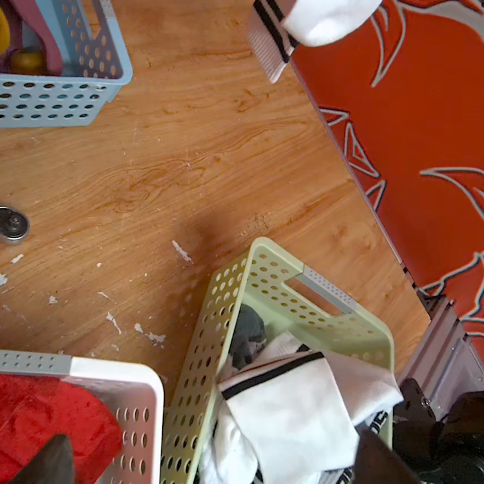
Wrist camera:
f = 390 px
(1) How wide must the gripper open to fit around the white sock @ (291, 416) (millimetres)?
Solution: I'd put it at 74 mm.
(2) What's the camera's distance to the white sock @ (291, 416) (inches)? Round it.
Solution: 11 in or so.
